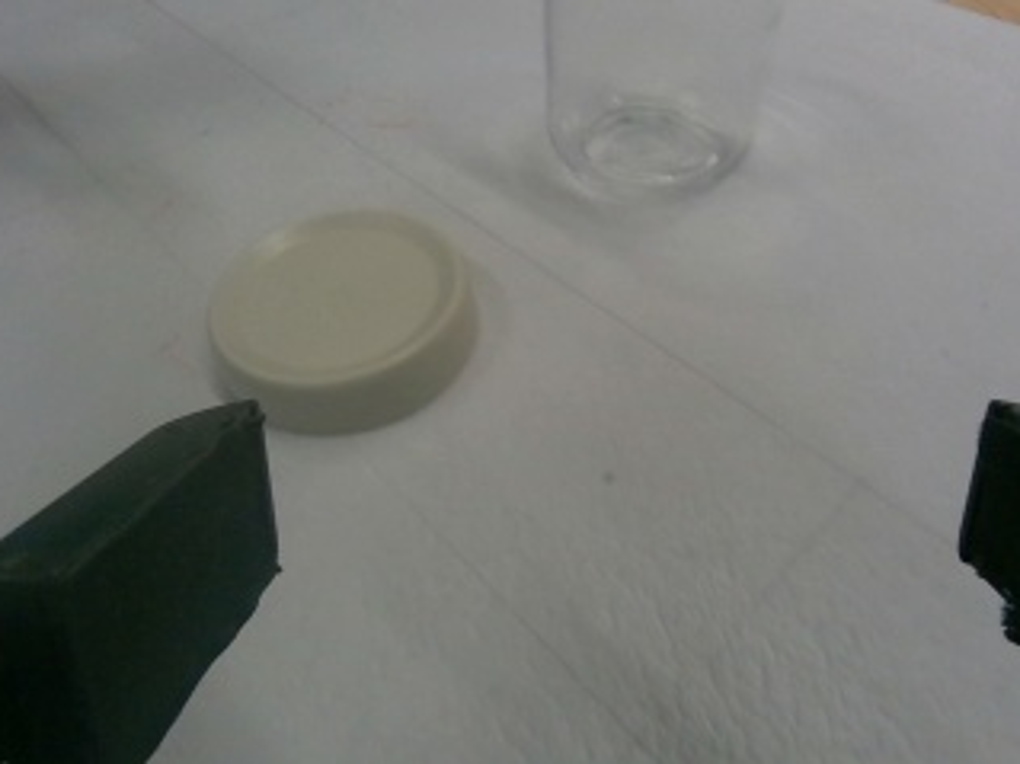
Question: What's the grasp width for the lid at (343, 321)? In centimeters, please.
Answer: 7.7cm

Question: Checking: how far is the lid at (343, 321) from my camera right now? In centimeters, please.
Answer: 21.1cm

